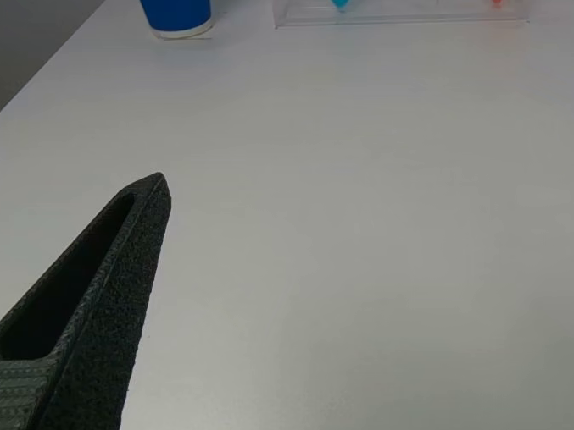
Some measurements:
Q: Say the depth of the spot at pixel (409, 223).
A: About 0.311 m.
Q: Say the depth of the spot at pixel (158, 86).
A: About 0.461 m.
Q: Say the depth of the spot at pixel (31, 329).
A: About 0.085 m.
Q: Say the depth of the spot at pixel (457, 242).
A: About 0.296 m.
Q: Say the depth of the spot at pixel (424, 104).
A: About 0.402 m.
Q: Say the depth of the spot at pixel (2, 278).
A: About 0.321 m.
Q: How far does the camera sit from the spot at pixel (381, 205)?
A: Roughly 0.325 m from the viewpoint.
